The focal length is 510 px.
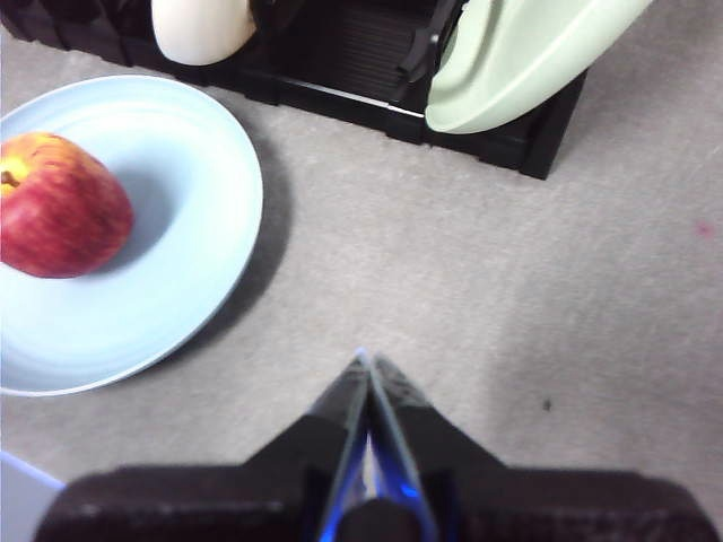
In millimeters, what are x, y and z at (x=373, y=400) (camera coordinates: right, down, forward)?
(1, 29, 112)

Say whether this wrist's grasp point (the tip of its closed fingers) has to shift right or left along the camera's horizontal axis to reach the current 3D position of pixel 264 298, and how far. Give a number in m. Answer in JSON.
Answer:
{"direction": "left", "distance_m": 0.059}

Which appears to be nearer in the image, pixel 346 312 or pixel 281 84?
pixel 346 312

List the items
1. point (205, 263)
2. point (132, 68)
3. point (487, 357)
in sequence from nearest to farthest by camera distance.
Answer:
point (487, 357)
point (205, 263)
point (132, 68)

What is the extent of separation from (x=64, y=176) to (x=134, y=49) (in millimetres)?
151

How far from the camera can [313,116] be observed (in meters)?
0.334

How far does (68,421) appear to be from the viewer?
0.878 ft

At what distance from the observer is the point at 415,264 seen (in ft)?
0.944

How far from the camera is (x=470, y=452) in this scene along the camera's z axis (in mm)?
85

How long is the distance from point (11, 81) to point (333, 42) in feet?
0.774

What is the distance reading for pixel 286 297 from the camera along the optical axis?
286 mm

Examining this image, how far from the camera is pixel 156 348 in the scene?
0.858ft

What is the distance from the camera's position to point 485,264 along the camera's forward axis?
28.5 cm

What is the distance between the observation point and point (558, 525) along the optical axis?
54mm

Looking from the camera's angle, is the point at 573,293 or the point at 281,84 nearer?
the point at 573,293

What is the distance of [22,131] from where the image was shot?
321 millimetres

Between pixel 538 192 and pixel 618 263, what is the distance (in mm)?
60

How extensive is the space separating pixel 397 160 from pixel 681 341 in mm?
184

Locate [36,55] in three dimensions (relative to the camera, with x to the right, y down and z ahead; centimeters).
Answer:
(-24.7, -15.8, 37.7)

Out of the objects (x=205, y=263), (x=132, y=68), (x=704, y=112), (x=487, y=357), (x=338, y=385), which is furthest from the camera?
(x=132, y=68)

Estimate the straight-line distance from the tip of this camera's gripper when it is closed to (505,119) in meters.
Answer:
0.140

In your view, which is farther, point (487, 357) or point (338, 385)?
point (487, 357)

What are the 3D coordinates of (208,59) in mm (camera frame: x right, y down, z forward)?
(-91, -119, 288)

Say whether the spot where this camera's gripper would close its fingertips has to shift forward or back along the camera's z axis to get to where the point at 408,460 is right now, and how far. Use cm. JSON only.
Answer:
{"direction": "back", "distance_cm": 5.1}

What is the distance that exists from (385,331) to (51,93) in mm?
259

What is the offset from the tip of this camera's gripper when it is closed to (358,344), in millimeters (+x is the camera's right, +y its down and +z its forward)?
(-6, 15, 138)

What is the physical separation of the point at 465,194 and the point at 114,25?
262mm
